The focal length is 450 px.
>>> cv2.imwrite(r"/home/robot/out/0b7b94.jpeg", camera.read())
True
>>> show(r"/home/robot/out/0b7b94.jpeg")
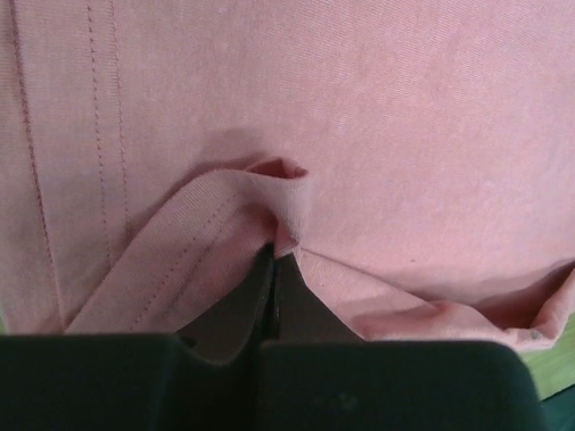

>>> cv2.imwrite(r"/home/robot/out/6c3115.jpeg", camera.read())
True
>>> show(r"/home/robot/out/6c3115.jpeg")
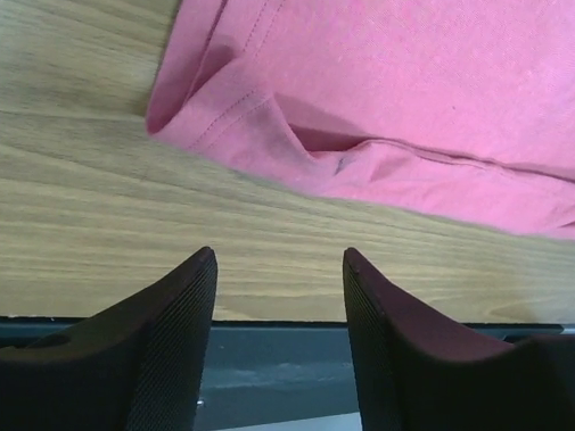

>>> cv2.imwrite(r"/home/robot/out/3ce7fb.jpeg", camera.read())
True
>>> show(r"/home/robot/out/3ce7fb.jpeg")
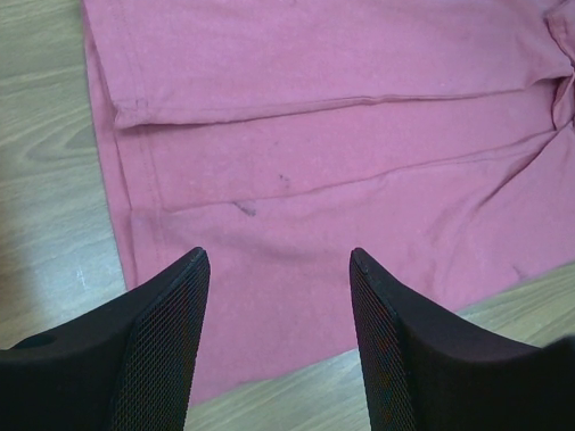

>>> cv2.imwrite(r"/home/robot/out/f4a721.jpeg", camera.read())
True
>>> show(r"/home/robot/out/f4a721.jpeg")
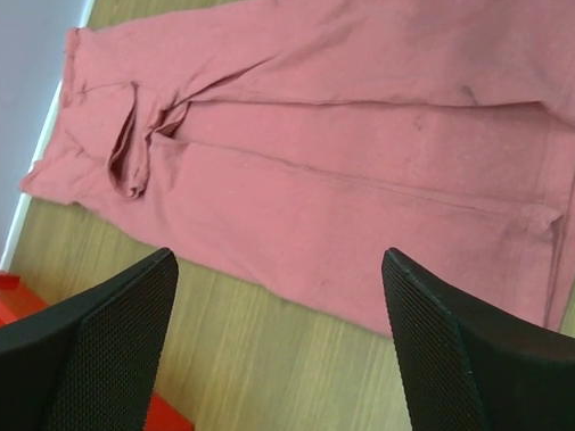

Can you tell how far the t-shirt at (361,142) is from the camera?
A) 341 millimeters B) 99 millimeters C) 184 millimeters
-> A
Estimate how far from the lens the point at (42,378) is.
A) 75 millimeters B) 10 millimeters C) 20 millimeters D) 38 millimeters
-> A
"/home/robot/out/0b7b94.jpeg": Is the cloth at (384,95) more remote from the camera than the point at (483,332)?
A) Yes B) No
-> B
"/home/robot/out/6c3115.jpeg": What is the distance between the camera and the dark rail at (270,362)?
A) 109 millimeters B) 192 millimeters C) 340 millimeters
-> C
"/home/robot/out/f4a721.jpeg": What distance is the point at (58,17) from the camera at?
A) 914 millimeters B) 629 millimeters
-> B
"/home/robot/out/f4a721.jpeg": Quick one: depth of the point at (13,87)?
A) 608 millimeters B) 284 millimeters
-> A
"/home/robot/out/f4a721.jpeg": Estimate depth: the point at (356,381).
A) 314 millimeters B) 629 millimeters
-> A
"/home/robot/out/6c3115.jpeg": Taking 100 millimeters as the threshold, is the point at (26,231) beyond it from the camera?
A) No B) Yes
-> B
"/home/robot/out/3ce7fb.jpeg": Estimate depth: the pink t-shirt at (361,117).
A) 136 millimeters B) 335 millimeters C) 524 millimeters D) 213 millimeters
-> B
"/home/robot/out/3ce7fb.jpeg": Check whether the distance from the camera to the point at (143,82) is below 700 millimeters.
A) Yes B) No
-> A
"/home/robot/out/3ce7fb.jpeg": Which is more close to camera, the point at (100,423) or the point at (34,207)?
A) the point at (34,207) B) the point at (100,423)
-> B
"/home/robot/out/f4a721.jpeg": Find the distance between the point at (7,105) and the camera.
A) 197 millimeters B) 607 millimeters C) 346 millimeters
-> B
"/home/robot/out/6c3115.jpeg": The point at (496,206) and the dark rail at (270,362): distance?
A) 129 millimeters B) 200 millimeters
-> B
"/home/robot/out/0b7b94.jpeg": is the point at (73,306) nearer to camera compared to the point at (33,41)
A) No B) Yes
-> A
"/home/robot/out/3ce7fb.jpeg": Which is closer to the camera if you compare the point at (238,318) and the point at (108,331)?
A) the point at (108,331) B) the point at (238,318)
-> A
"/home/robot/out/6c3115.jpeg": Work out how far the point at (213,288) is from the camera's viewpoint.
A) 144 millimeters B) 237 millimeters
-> A
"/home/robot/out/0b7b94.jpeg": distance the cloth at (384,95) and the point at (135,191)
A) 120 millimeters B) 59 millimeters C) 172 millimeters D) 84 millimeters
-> D
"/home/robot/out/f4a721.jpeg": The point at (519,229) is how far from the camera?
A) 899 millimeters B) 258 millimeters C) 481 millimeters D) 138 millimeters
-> B
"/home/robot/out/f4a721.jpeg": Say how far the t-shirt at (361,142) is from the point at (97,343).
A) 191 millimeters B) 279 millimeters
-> B
